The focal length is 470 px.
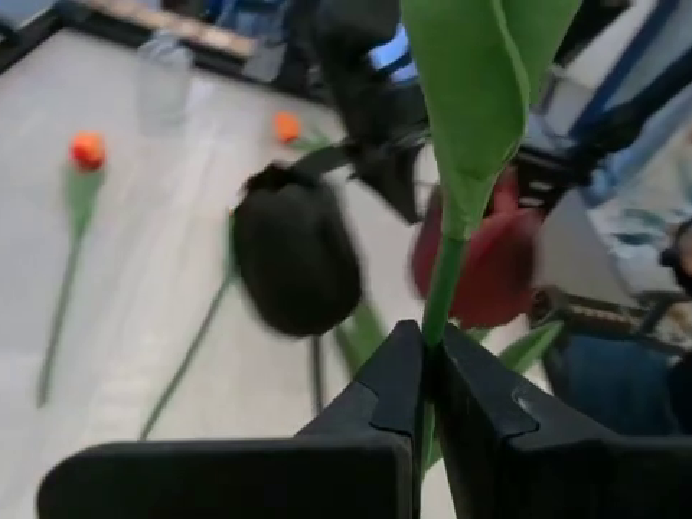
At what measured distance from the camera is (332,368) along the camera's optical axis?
1.555 feet

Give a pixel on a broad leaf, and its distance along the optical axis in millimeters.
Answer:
(473,87), 77 millimeters

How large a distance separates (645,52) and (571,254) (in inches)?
60.21

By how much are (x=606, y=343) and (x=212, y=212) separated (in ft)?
2.54

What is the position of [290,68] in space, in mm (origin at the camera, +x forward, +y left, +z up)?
(832, 96, 336)

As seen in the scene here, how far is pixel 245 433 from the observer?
0.40 metres

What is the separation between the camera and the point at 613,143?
0.87 metres

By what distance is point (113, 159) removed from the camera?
59.1cm

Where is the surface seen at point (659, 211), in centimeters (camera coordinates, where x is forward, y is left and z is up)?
(226.4, -161.2, 24.9)

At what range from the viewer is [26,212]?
49.6 centimetres

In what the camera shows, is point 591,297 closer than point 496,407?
No

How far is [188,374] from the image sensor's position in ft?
1.39

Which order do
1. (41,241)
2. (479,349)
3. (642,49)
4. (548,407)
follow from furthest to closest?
(642,49), (41,241), (479,349), (548,407)

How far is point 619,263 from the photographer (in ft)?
7.87

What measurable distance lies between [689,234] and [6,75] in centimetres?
99.8

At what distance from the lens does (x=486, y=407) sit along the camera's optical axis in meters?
0.06

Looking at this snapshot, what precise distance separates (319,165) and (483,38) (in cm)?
33.7
